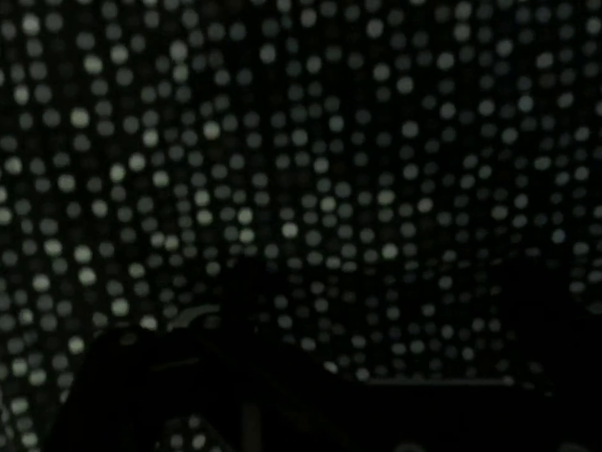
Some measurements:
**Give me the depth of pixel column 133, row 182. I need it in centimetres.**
14.6 centimetres.

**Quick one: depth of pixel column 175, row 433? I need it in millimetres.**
162 millimetres.

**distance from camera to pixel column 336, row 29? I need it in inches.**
5.6 inches.

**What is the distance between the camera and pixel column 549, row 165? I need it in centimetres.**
15.6 centimetres.

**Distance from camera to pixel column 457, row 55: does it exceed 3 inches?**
Yes.

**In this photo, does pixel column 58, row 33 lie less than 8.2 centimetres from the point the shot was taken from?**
No.

